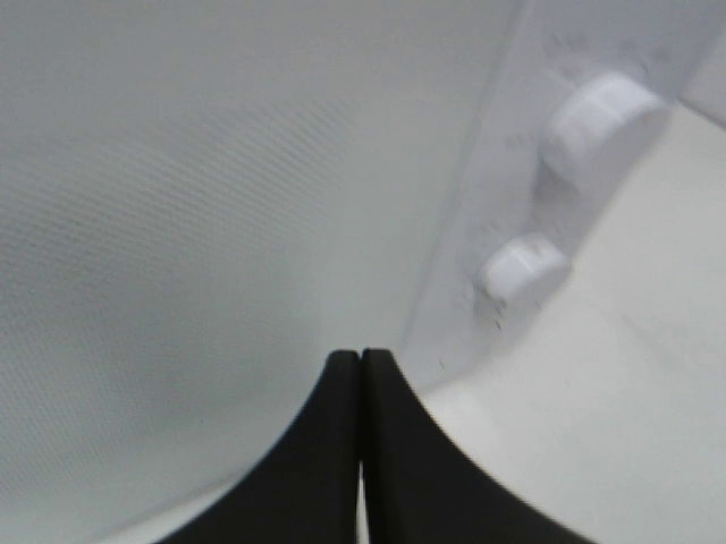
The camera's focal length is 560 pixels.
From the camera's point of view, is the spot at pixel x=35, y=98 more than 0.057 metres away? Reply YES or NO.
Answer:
YES
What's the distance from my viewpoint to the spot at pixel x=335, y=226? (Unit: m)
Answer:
It's 0.154 metres away.
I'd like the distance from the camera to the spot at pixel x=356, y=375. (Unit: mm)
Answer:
It's about 104 millimetres away.
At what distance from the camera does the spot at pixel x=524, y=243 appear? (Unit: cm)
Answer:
The camera is 21.1 centimetres from the spot at pixel x=524, y=243.
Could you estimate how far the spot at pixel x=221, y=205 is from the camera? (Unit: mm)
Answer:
130 millimetres from the camera.
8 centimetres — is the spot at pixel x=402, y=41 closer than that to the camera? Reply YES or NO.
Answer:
NO
